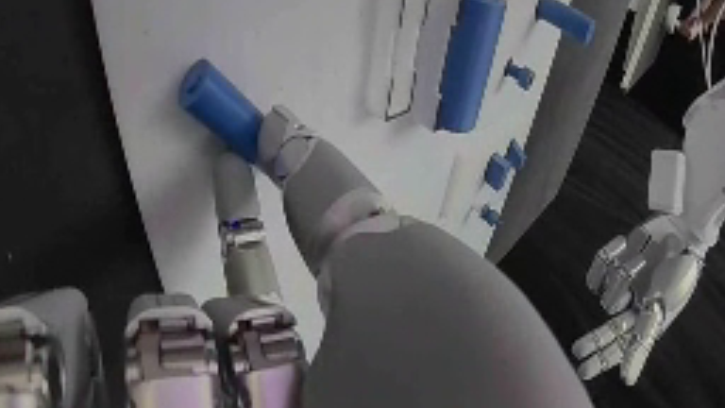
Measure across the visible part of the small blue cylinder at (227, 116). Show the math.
Actual size: about 3.2 cm
Edges: (184, 73), (260, 149)
Size in the image = sqrt((260 - 184)^2 + (149 - 73)^2) = 107 px
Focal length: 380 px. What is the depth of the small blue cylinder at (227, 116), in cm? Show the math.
Distance = focal length * actual size / size in the image = 380 * 3.2 / 107 = 11.4 cm
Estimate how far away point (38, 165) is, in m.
0.092
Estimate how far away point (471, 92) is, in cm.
18.1
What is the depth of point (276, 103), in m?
0.143
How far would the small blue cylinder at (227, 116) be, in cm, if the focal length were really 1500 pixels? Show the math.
Distance = focal length * actual size / size in the image = 1500 * 3.2 / 107 = 44.9 cm
